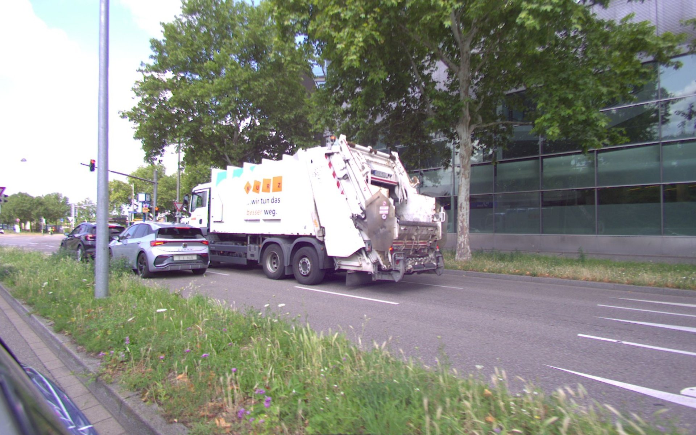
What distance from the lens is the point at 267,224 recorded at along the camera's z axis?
1038 centimetres

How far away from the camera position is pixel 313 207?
905cm

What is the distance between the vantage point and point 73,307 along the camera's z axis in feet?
17.7

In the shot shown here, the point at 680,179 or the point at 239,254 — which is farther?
the point at 680,179

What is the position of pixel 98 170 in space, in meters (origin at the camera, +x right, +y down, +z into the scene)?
(-16.29, -2.94, 24.12)

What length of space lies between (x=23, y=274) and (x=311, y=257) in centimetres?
696

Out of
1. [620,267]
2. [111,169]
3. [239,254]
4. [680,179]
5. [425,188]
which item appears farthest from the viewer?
[111,169]

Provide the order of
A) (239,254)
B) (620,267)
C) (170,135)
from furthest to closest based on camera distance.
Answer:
(170,135), (620,267), (239,254)

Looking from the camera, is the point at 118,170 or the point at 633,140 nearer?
the point at 633,140

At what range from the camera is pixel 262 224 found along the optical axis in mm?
10595

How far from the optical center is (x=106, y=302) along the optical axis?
5.40 metres

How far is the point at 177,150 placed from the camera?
23.0 m

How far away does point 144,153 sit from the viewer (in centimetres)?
460

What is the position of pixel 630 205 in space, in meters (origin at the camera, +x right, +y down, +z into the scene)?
(14.37, -0.54, 18.05)

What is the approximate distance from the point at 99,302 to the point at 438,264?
5.82m

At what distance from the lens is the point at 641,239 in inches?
698

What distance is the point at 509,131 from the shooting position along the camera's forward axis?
12.8 meters

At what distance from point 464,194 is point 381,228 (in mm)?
1887

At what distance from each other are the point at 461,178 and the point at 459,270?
243 centimetres

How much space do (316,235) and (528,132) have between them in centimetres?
1355

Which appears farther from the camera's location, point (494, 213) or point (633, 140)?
point (633, 140)

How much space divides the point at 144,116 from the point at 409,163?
4885mm

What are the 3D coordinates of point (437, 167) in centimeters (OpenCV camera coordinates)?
(182, -91, 692)
